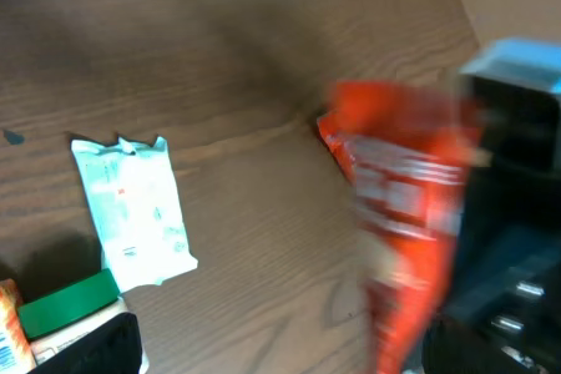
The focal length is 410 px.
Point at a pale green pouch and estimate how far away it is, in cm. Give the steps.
Position in the image: (125, 168)
Endpoints: (118, 143), (153, 283)
Size in pixels = √((153 - 118)² + (283 - 143)²) = 144 px
Physical size ≈ 12.8 cm
Depth = focal length · physical size / size in pixels = 410 · 12.8 / 144 = 36.4 cm
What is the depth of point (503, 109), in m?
0.161
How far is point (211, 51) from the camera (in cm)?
44.3
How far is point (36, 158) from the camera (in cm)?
33.1
